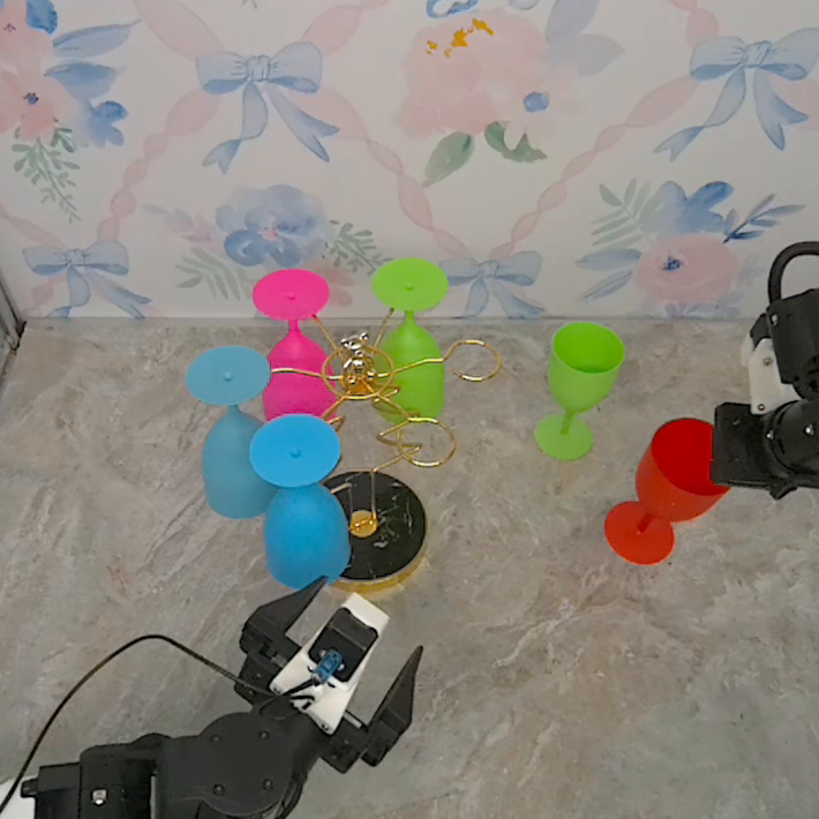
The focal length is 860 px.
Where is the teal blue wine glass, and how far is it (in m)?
(231, 377), 0.773 m
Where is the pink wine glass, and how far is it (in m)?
(301, 380), 0.772 m
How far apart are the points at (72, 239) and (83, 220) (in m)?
0.037
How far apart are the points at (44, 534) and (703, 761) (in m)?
0.763
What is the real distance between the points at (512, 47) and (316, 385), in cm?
46.9
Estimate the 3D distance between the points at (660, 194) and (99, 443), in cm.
78.8
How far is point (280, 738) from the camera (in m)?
0.559
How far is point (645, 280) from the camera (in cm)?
122.0
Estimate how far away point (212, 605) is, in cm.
96.6
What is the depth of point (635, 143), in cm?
105.0
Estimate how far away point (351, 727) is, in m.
0.577
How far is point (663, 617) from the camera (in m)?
0.956
